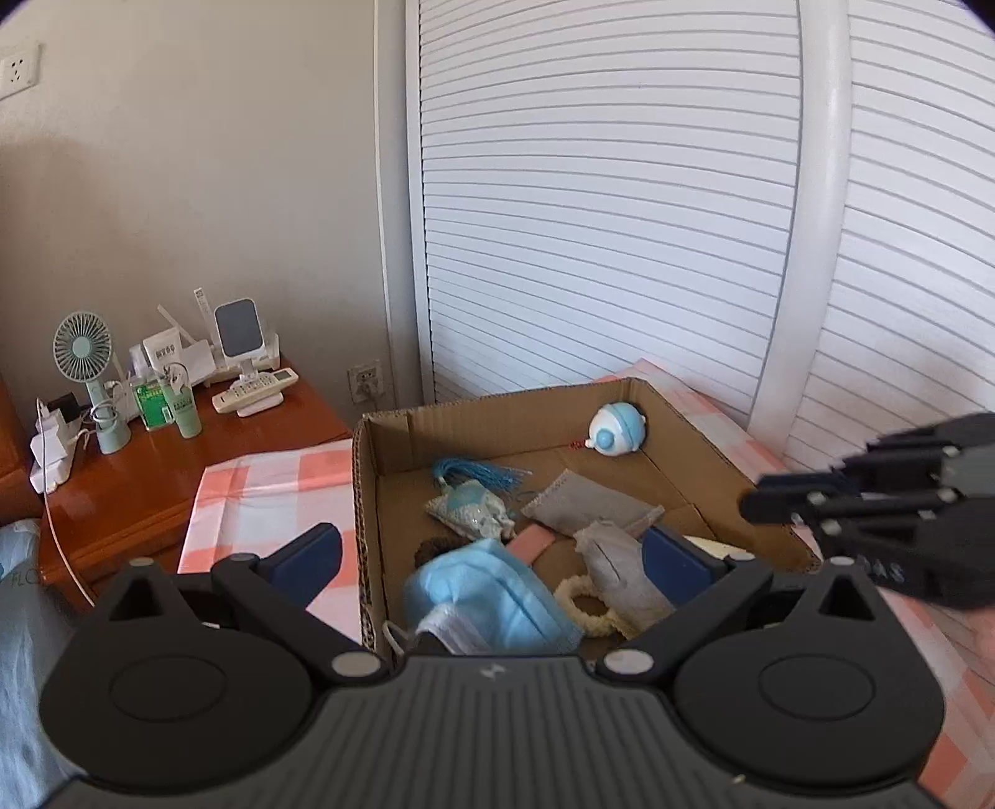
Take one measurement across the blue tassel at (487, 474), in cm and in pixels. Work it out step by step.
Physical size ≈ 7.3 cm
Opposite edges: (431, 468), (520, 479)
Apparent size = √((520 − 431)² + (479 − 468)²) = 90 px
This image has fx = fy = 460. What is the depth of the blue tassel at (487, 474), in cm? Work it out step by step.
Distance = focal length × physical size / apparent size = 460 × 7.3 / 90 = 37.3 cm
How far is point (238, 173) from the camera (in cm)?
66.8
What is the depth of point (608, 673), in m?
0.058
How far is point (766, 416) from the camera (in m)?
0.440
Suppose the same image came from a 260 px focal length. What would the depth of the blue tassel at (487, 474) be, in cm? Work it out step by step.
Distance = focal length × physical size / apparent size = 260 × 7.3 / 90 = 21.1 cm
